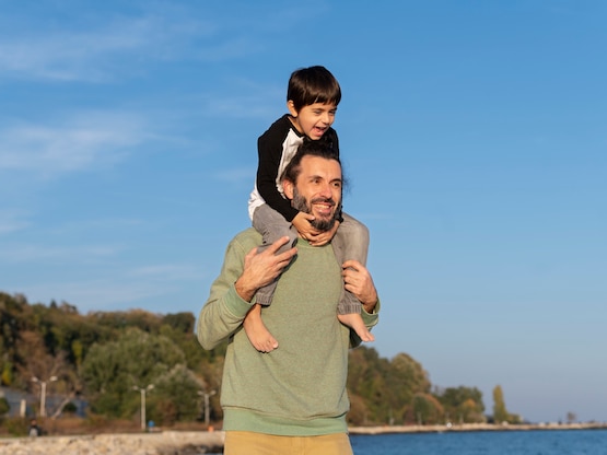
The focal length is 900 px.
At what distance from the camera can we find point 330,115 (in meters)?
4.14

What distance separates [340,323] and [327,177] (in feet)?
2.07

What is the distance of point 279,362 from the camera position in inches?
144

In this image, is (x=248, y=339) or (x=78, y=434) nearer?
(x=248, y=339)

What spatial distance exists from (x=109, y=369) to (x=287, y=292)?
7138 centimetres

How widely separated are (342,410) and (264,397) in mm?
345

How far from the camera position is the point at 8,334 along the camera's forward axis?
238ft

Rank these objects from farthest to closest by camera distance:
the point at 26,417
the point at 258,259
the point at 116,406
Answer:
the point at 116,406
the point at 26,417
the point at 258,259

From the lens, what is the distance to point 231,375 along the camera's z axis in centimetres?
372

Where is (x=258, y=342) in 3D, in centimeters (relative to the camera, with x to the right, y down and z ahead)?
(-18, 47, 363)

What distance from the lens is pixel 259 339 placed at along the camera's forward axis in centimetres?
363

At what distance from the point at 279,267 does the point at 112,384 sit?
2824 inches

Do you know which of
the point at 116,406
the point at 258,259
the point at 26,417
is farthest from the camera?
the point at 116,406

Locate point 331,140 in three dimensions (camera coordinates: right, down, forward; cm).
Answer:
(13, -40, 419)

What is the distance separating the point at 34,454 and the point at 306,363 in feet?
115

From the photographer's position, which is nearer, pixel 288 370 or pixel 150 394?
pixel 288 370

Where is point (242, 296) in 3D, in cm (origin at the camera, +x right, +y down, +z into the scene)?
(-24, 28, 357)

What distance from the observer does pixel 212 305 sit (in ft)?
12.2

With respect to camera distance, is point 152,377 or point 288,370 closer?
point 288,370

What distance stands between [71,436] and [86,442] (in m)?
8.62

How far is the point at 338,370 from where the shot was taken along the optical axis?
147 inches

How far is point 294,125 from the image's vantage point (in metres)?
4.20

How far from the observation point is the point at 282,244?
3644mm
